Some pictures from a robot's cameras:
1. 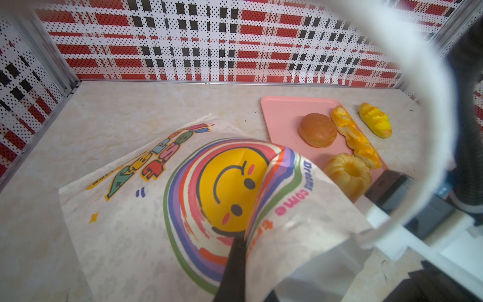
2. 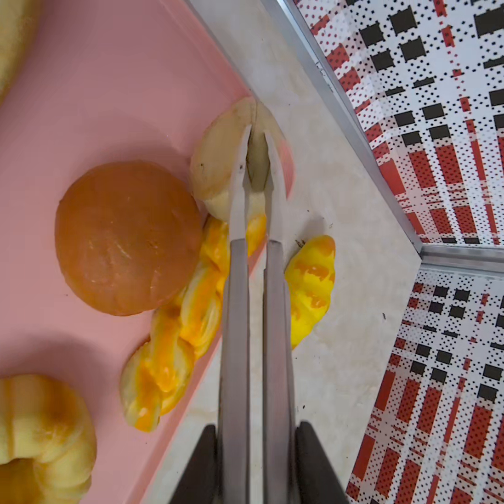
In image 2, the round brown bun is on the left.
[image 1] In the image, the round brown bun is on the right.
